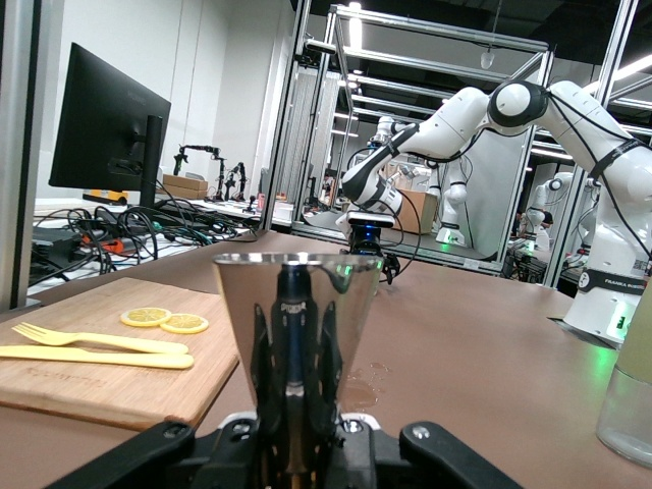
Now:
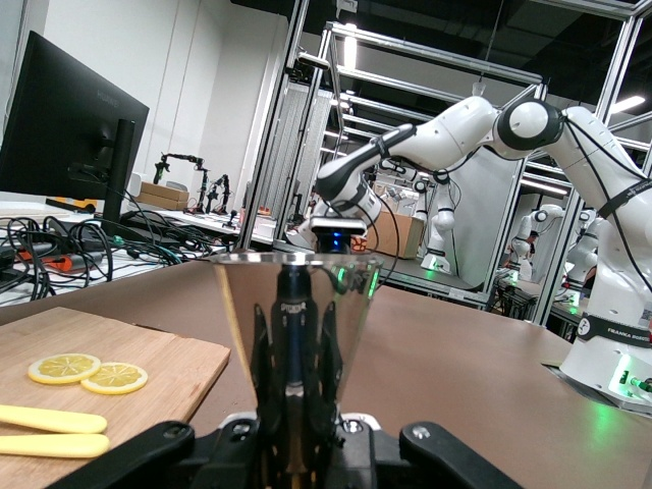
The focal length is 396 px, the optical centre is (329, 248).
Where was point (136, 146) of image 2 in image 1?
[162, 139]
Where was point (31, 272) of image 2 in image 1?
[95, 252]
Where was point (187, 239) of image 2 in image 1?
[215, 223]
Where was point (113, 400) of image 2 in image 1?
[187, 337]
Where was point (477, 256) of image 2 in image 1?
[490, 227]
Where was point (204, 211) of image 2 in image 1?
[223, 198]
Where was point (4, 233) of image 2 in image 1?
[66, 222]
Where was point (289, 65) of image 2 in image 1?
[298, 52]
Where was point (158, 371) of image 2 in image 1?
[213, 321]
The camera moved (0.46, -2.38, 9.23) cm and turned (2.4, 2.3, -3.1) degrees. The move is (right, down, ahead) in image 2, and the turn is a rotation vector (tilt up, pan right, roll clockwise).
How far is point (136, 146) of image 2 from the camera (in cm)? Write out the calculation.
Match in image 1: (162, 139)
Lens distortion: small
Without the rotation = (162, 139) rotated by (-2.4, -2.3, 3.1) degrees = (151, 146)
Shift in x = 151 - 136 = 15 px
Pixels from centre = 151 - 329 = -178 px
Depth = (focal length * move right - pixels from centre * move ahead) / shift = (396 * 0.46 - (-178) * 9.23) / 15 = (182.16 - (-1642.94)) / 15 = 1825.1 / 15 = 121.7 cm
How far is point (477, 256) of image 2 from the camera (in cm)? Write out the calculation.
Match in image 1: (490, 227)
Lens distortion: small
Without the rotation = (490, 227) rotated by (-2.4, -2.3, 3.1) degrees = (472, 252)
Shift in x = 472 - 477 = -5 px, too small to triangulate
Depth by eye ~ 240.1 cm
